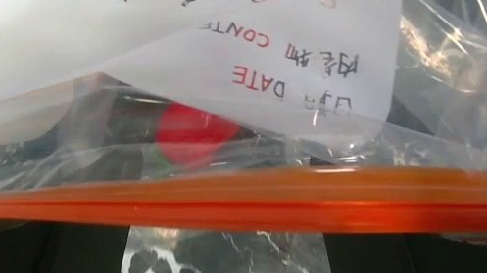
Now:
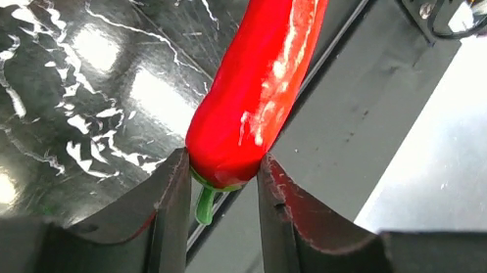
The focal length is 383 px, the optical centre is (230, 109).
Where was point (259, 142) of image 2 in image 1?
moved
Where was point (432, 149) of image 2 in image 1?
out of view
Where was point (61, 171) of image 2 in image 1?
out of view
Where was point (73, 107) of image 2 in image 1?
out of view
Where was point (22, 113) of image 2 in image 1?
out of view
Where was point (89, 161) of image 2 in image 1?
out of view
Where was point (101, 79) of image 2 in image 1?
out of view
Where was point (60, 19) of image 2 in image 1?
out of view
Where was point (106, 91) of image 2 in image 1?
out of view
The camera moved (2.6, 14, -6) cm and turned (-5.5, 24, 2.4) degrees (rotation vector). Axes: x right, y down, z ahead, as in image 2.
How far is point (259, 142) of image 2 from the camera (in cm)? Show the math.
Same point in image 1: it moved, so can't triangulate
Depth by eye: about 13.2 cm
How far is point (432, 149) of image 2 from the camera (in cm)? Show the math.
Same point in image 1: out of view, so can't triangulate
Depth by eye: about 40.3 cm
